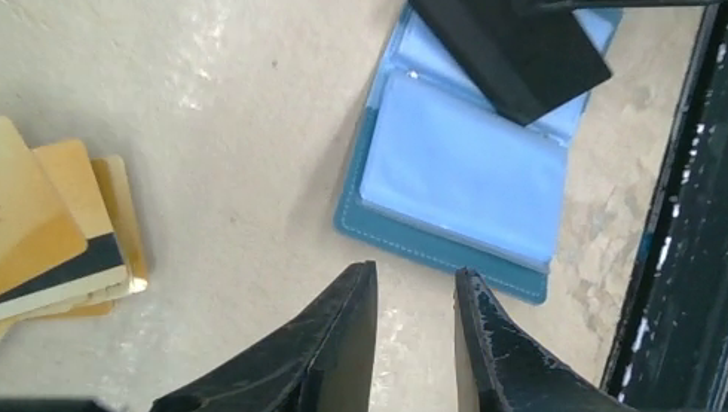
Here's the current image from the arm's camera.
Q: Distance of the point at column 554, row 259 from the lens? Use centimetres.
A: Approximately 31.6cm.
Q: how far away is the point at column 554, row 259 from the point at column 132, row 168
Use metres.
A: Estimated: 0.199m.
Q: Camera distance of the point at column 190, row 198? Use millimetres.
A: 275mm or so.
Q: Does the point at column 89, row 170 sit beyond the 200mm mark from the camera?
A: Yes.
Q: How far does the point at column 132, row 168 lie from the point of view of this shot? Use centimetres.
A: 26.8cm, roughly.
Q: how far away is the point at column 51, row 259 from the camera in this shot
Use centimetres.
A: The point at column 51, row 259 sits about 24.0cm away.
